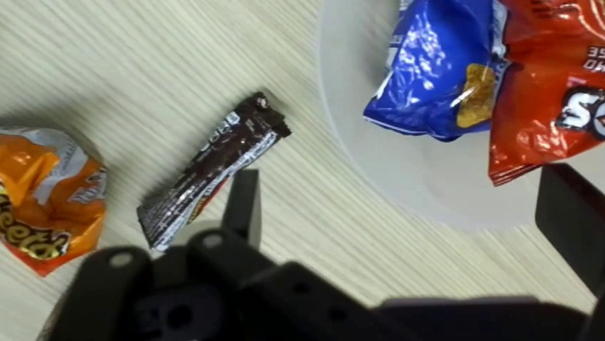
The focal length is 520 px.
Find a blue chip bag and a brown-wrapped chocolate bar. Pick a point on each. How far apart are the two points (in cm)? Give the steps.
Blue chip bag: pixel (447, 42), depth ≈ 27.1 cm
Brown-wrapped chocolate bar: pixel (214, 162), depth ≈ 33.6 cm
Offset in the image plane ≈ 14.8 cm
Depth offset = 33.6 − 27.1 = 6.5 cm
Distance = √(offset in the image plane² + depth offset²) = √(14.8² + 6.5²) = 16.2 cm
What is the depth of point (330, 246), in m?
0.389
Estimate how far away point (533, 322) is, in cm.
9.1
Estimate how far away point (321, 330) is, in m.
0.082
